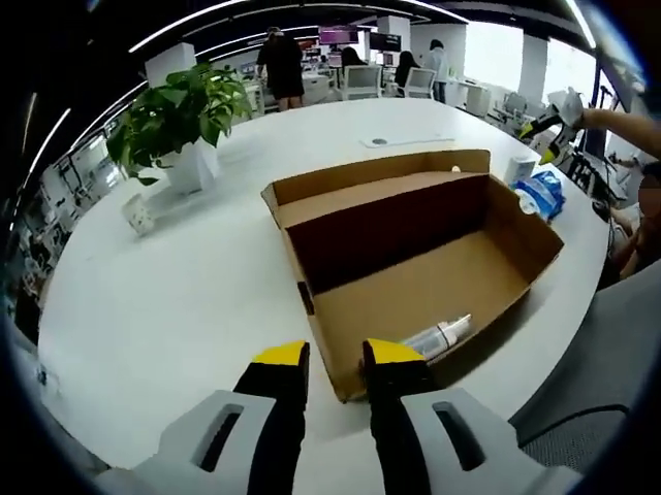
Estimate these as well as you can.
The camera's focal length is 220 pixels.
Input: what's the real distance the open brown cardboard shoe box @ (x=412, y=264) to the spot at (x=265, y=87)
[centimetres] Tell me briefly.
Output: My estimate is 304.9cm.
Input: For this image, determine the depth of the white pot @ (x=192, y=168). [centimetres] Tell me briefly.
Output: 40.0cm or so.
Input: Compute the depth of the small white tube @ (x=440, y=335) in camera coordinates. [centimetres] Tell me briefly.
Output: 17.7cm, roughly.
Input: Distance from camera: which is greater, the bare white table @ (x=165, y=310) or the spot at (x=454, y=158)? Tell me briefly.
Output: The spot at (x=454, y=158) lies farther out.
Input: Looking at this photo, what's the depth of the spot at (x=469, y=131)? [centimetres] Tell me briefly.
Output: 61.5cm or so.
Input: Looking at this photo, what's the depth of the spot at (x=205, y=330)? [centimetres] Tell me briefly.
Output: It's about 22.3cm away.
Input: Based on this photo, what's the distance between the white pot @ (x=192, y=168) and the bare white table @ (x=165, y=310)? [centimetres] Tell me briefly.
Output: Best guess: 32.8cm.
